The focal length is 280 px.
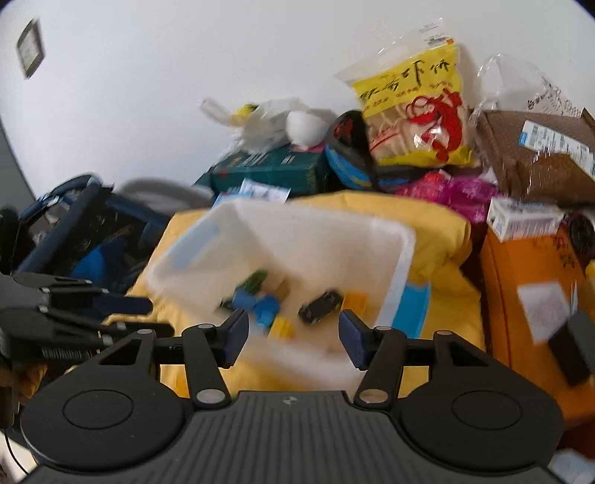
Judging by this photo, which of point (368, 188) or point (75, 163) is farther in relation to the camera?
point (75, 163)

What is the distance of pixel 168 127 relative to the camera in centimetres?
76.8

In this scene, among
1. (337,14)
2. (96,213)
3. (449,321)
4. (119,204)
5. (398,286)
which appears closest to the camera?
(398,286)

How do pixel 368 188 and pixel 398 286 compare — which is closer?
pixel 398 286

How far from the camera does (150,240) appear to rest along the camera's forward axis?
86.3 centimetres

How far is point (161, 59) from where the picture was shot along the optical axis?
59.0cm

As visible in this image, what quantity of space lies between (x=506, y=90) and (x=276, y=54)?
0.508 metres

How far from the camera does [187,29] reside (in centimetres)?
51.8

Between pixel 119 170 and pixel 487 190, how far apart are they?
1247mm

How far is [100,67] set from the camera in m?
0.618

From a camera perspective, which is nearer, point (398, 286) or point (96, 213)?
point (398, 286)

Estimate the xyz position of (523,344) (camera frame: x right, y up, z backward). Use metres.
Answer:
(0.231, -0.095, -0.200)

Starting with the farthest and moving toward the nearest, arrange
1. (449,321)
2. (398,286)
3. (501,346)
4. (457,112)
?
(457,112) → (449,321) → (501,346) → (398,286)

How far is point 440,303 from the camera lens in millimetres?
333

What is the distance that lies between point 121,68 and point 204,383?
0.999 meters

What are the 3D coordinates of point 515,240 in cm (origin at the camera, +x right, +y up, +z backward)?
(28.6, 1.4, -27.9)

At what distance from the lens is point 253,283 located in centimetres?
42.8

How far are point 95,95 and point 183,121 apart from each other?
0.441 m

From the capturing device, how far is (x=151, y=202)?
1063mm

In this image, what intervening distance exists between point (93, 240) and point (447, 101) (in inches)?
36.47

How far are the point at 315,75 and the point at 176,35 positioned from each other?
1.353 feet

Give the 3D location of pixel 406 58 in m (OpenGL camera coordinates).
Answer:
(0.220, 0.383, -0.423)

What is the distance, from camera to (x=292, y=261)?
0.405 m
